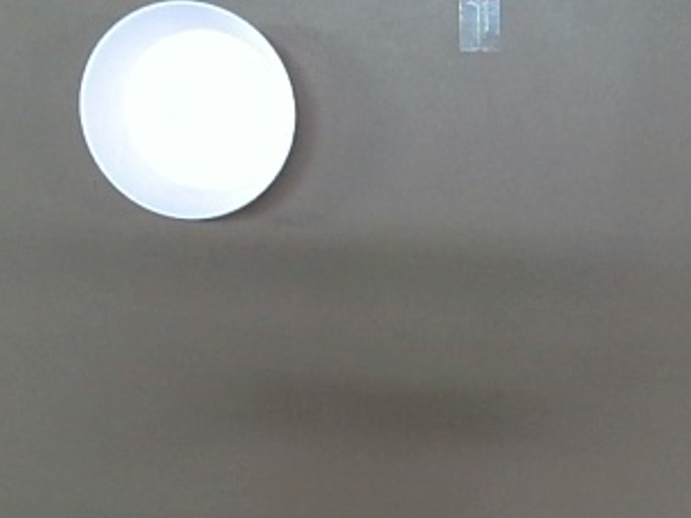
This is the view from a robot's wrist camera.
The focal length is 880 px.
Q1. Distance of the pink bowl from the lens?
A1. 0.523 m

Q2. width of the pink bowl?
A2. 0.124 m

